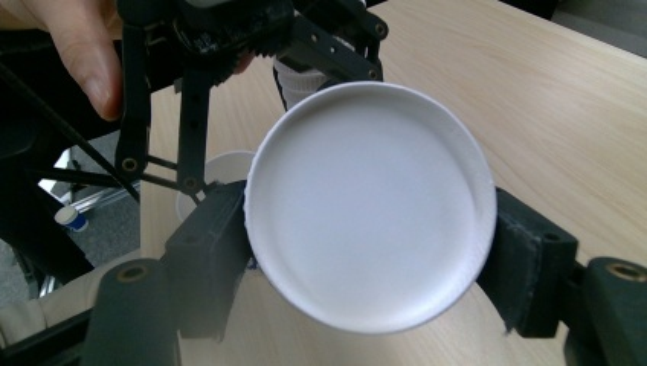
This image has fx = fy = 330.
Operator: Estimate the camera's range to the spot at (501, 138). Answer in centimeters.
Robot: 34.5 centimeters
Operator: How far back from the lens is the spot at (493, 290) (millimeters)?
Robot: 82 millimeters
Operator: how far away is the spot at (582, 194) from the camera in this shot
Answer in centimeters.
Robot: 28.6 centimeters
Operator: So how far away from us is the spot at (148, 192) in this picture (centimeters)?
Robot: 40.2 centimeters
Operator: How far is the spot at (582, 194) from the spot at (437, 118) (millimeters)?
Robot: 287 millimeters
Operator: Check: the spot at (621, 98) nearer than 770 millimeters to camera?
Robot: yes
